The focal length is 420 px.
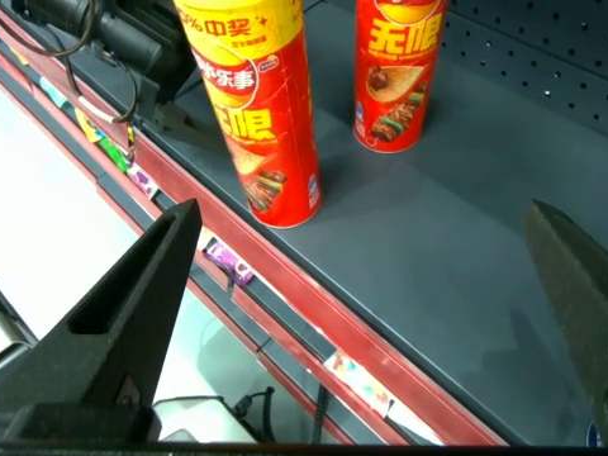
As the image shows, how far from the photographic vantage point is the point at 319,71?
46.8 centimetres

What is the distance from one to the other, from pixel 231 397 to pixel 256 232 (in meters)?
0.932

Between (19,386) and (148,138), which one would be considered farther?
(148,138)

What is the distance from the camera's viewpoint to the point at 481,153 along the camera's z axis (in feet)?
1.266

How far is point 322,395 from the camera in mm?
1048

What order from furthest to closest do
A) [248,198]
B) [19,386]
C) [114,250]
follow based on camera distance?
[114,250]
[248,198]
[19,386]

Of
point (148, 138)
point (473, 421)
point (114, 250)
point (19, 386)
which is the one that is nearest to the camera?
point (19, 386)

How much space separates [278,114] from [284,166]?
4.8 cm

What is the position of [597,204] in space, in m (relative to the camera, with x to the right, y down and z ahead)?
(0.256, -0.020, 0.348)

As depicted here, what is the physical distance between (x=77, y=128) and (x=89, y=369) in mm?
1107

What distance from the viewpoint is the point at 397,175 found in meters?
0.381

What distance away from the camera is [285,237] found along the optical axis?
0.356 m

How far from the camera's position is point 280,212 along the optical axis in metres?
0.332

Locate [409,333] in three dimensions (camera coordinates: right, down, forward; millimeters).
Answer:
(78, 79, 304)

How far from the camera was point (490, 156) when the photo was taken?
38.3cm

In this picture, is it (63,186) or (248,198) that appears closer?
(248,198)

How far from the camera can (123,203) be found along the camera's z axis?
1396 millimetres

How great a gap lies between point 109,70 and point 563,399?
556 millimetres

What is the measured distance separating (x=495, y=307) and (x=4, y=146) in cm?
198.6

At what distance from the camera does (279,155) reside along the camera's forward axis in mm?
270

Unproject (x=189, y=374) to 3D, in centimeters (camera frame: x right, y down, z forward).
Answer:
(-33.1, 42.5, 121.9)

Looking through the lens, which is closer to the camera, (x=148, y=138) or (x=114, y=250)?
(x=148, y=138)
